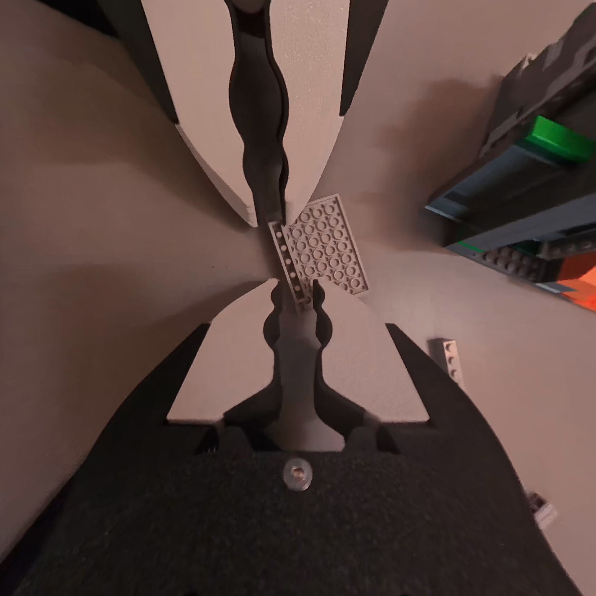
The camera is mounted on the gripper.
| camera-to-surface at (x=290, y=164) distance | 0.111 m |
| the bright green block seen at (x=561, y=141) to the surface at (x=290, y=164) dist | 0.102 m |
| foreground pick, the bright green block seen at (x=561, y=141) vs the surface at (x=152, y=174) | The bright green block seen at (x=561, y=141) |
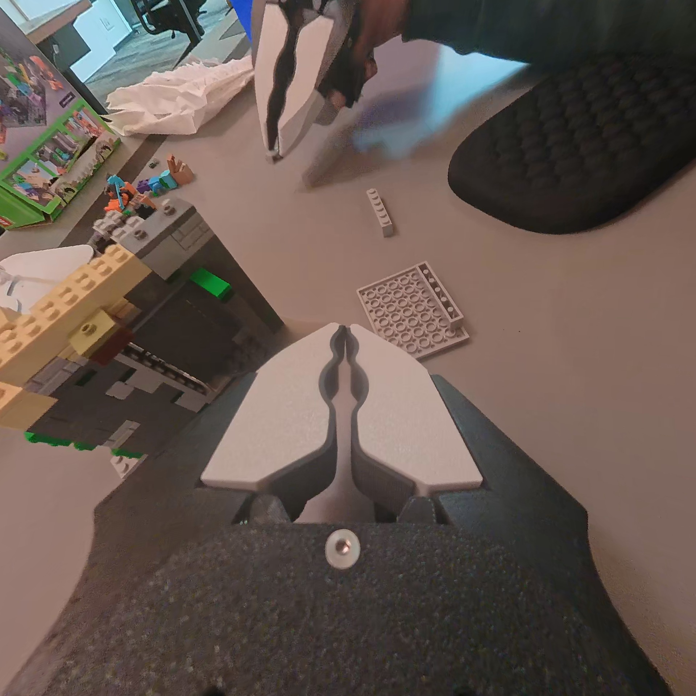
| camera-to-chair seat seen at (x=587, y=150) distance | 0.190 m |
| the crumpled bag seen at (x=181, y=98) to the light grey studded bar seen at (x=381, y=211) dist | 0.353 m |
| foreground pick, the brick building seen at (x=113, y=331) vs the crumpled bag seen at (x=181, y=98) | The brick building |
